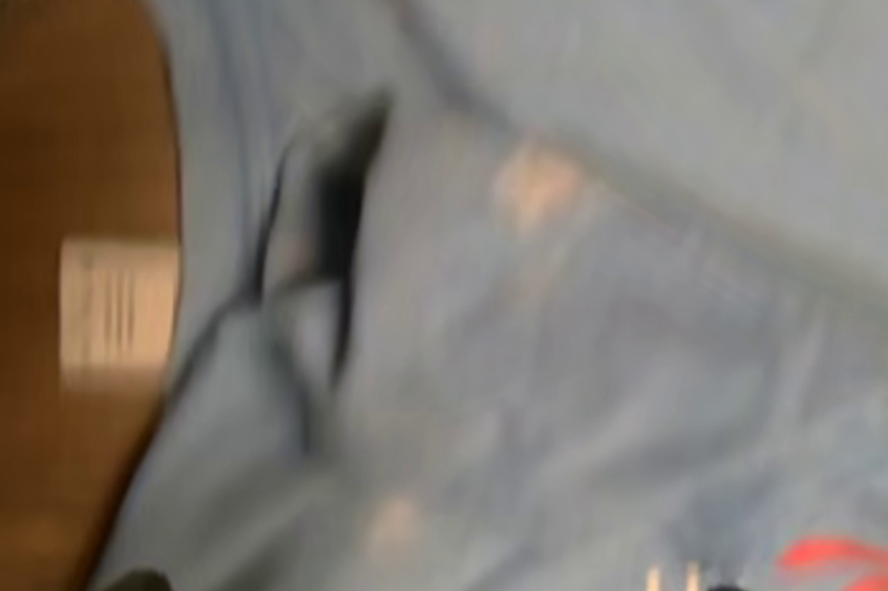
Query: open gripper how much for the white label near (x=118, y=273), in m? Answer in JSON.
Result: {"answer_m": 0.023}
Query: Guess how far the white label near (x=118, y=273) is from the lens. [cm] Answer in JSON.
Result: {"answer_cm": 17.5}
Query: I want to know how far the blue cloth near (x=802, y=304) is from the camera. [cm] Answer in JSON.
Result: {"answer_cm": 23.5}
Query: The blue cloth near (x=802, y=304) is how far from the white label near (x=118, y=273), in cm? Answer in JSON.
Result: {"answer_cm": 18.2}
